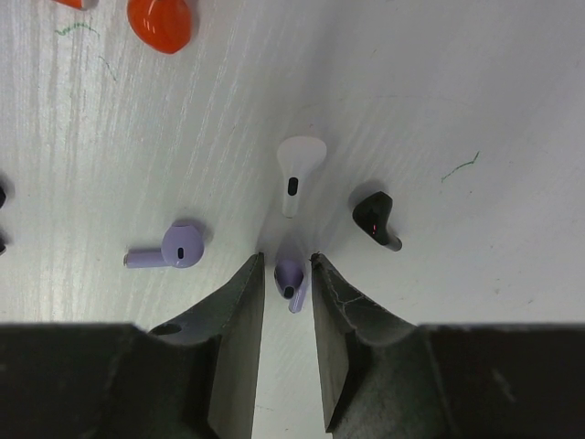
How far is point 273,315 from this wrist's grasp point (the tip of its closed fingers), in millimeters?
37

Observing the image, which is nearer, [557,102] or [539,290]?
[557,102]

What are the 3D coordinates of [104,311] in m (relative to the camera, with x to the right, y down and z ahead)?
(-0.083, 0.040, 0.156)

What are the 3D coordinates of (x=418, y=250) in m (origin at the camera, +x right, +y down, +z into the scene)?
(0.057, 0.013, 0.160)

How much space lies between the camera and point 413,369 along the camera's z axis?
37mm

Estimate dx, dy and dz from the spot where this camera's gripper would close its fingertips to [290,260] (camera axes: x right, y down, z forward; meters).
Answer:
(0.001, 0.000, 0.004)

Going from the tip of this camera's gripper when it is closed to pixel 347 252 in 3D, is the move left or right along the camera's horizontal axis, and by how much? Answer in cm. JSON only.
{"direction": "right", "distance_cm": 2.6}

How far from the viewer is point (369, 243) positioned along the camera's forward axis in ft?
0.51

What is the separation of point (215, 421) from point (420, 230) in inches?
4.68

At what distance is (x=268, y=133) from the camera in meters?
0.12

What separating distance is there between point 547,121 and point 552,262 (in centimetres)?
8.2

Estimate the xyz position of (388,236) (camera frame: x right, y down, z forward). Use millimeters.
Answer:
(38, 6, 141)

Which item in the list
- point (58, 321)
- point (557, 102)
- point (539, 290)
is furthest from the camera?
point (539, 290)

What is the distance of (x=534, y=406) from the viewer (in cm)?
3.0

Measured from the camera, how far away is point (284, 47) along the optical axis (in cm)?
10.6

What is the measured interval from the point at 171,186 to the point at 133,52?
44 millimetres

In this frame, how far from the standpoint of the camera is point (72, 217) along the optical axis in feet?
0.42

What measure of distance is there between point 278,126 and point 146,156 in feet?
0.15

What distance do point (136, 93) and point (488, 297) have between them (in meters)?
0.19

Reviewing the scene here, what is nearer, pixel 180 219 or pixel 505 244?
pixel 180 219

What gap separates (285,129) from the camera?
121 millimetres

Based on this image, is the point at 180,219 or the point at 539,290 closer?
the point at 180,219

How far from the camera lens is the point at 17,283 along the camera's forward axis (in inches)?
5.56

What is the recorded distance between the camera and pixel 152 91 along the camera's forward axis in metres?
0.11

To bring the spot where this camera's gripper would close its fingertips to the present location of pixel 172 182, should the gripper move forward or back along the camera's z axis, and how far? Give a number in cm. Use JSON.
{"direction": "back", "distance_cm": 2.3}

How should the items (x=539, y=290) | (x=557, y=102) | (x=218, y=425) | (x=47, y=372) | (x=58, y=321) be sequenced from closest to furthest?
(x=47, y=372)
(x=218, y=425)
(x=557, y=102)
(x=58, y=321)
(x=539, y=290)
